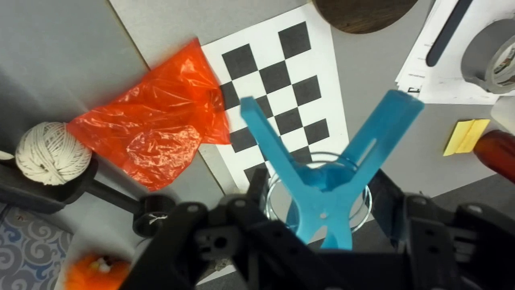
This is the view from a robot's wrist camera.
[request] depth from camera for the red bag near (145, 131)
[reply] 40.5 cm
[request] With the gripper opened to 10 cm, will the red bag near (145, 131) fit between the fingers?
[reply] no
